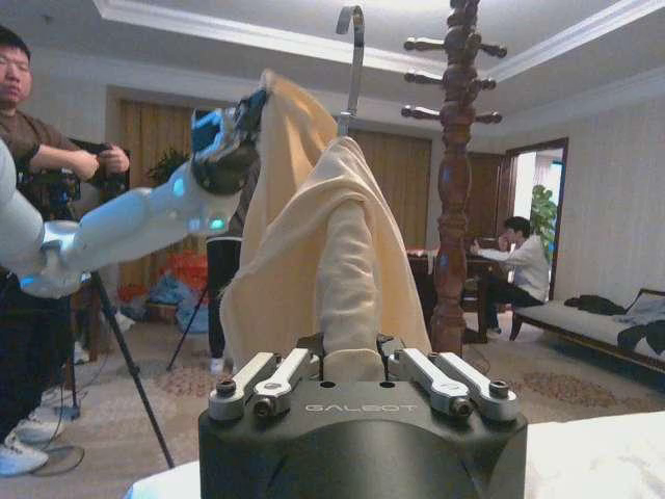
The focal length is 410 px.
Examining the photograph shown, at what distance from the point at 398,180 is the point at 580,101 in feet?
7.327

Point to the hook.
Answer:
(353, 43)

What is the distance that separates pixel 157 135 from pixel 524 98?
4092mm

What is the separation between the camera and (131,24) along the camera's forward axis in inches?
124.24

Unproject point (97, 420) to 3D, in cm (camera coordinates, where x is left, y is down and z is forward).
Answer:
(115.3, 84.9, 201.9)

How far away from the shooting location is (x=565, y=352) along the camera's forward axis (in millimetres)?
3621

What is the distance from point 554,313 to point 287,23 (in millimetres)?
3327

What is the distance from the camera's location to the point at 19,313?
154.2cm

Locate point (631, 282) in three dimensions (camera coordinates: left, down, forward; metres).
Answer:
(-2.726, 0.278, 3.610)

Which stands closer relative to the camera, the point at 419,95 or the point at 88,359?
the point at 88,359

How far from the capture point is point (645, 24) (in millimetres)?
2732

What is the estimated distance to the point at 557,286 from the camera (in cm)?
436.3

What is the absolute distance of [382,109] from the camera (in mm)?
4765

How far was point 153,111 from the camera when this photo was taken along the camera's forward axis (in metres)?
4.612

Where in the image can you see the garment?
(348, 270)

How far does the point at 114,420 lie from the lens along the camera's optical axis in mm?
2031

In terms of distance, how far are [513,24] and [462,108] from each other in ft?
8.732

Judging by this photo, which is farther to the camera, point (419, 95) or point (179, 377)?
point (419, 95)

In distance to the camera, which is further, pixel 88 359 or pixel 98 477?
pixel 88 359
